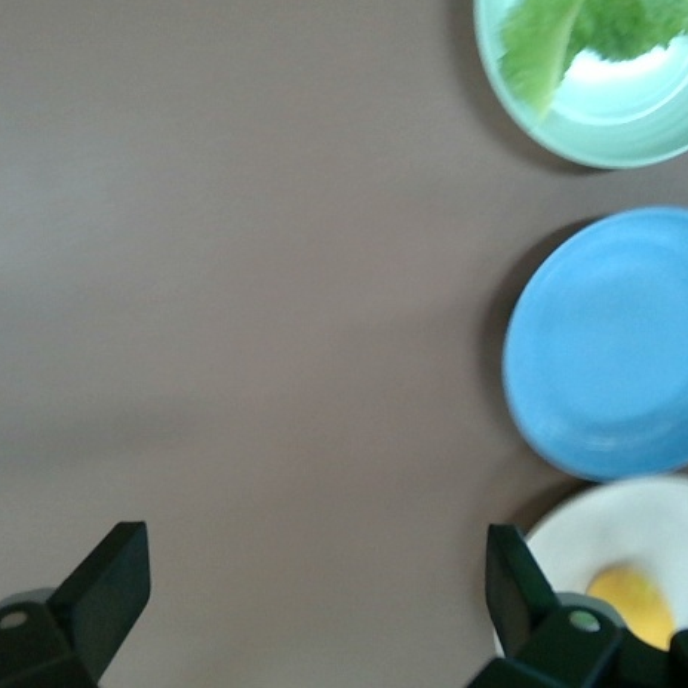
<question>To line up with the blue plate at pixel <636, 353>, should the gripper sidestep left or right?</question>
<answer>Right</answer>
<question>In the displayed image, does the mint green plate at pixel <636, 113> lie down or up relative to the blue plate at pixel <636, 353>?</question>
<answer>Up</answer>
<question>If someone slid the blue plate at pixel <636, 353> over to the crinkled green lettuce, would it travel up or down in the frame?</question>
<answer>Up</answer>
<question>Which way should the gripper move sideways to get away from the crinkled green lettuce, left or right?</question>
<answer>Left</answer>
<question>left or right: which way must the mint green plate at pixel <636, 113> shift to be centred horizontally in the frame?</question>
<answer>Left</answer>
